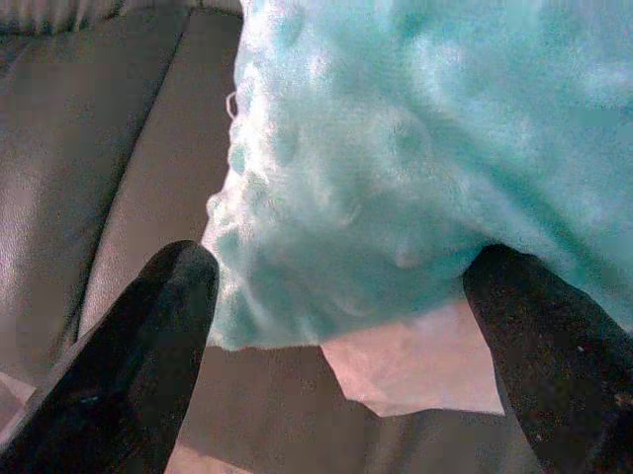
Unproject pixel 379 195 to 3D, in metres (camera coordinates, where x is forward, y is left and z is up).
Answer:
(0.078, -0.011, 0.009)

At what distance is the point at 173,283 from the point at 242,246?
0.03 m

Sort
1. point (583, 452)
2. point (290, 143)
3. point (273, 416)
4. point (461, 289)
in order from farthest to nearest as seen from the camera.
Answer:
point (273, 416)
point (461, 289)
point (290, 143)
point (583, 452)

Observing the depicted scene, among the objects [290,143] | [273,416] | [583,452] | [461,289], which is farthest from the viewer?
[273,416]

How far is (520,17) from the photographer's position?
6.5 cm

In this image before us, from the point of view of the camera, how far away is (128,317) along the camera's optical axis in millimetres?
66

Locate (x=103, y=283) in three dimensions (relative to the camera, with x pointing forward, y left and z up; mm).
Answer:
(193, 107, -22)

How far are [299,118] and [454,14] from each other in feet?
0.11

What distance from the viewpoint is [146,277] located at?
0.258ft

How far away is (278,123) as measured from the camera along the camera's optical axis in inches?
3.23

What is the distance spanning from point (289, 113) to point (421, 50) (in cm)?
2.7

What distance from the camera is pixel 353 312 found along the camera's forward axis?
0.365 feet

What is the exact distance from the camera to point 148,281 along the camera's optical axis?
76 millimetres

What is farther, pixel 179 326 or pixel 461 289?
pixel 461 289

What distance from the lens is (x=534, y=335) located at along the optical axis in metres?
0.07

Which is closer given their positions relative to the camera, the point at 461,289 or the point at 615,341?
the point at 615,341

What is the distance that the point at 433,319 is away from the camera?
114mm

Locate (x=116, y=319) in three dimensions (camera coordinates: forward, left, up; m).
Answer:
(0.066, 0.034, -0.013)

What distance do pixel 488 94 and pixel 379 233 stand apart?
33 mm

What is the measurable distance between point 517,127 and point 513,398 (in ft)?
0.17

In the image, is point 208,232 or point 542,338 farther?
point 208,232

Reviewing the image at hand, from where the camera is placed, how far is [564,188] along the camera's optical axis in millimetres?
75
